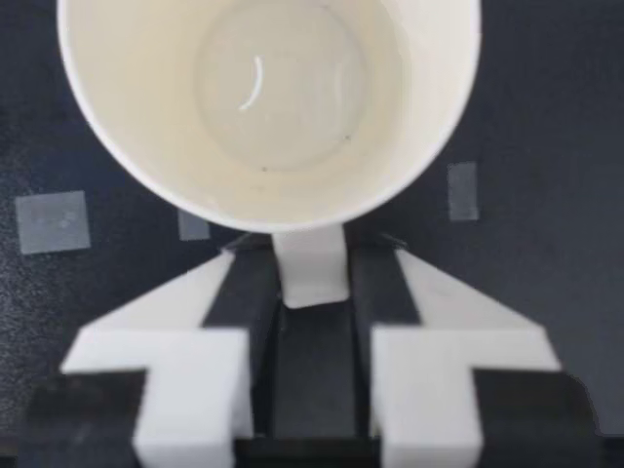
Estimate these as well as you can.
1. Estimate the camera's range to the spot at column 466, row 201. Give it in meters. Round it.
approximately 0.21 meters
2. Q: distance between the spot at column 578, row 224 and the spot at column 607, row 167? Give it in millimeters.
approximately 21 millimeters
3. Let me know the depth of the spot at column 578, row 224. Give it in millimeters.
approximately 210 millimeters
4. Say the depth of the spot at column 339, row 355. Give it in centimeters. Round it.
approximately 22 centimeters
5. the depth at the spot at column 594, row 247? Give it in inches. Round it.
approximately 8 inches
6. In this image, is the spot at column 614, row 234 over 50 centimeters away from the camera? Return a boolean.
false
